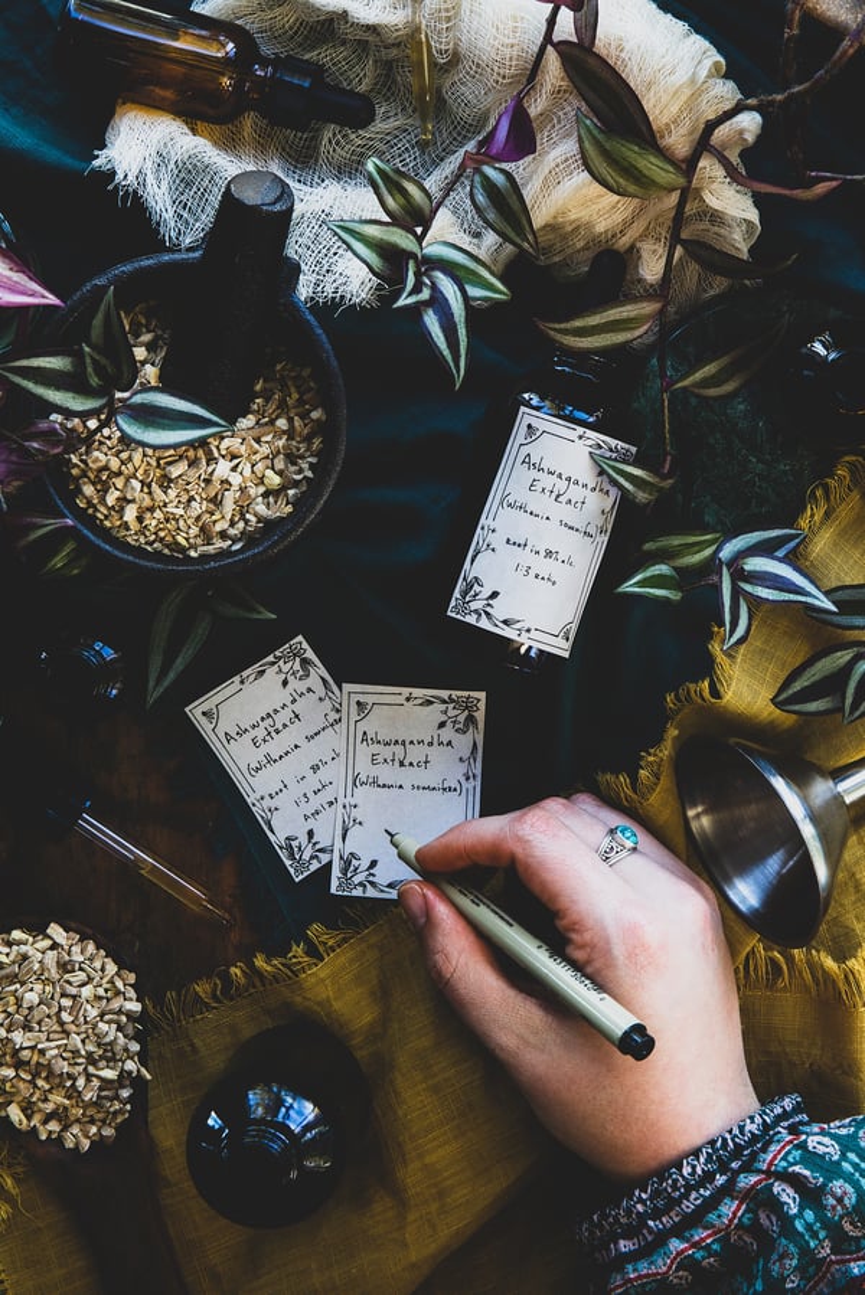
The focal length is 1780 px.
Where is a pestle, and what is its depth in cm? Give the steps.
Location: (232, 296)
Edge pixels: (203, 402), (267, 172)
Span in pixels = √((267 − 203)² + (402 − 172)²) = 239 px
Actual span ≈ 8.5 cm
Depth = focal length × actual span ÷ span in pixels = 1780 × 8.5 ÷ 239 = 63.3 cm
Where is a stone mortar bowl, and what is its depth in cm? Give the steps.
Location: (287, 333)
Edge pixels: (180, 252), (241, 566)
Span in pixels = √((241 − 180)² + (566 − 252)²) = 320 px
Actual span ≈ 12.0 cm
Depth = focal length × actual span ÷ span in pixels = 1780 × 12.0 ÷ 320 = 66.8 cm
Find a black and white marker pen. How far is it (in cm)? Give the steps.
Location: (538, 961)
Edge pixels: (388, 834), (650, 1050)
Span in pixels = √((650 − 388)² + (1050 − 834)²) = 340 px
Actual span ≈ 12.7 cm
Depth = focal length × actual span ÷ span in pixels = 1780 × 12.7 ÷ 340 = 66.5 cm
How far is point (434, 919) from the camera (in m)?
0.717
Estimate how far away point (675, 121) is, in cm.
70.1
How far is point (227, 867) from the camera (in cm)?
77.0
